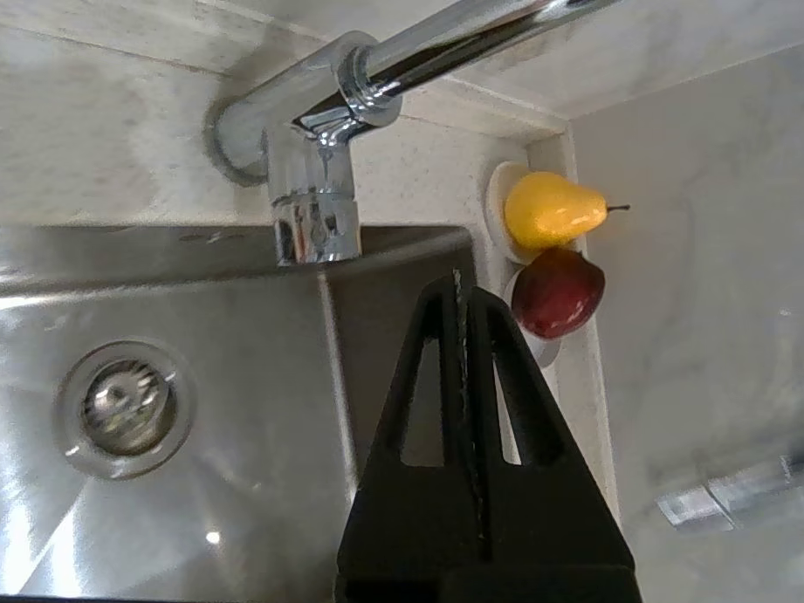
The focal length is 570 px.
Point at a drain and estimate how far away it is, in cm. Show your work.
Location: (123, 408)
Edge pixels: (123, 342), (123, 477)
Apparent span = 477 - 342 = 135 px
True span: about 11.8 cm
Distance from the camera = focal length * true span / apparent span = 570 * 11.8 / 135 = 49.8 cm
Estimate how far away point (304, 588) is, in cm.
60.6
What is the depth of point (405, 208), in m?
0.463
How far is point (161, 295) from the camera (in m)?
0.529
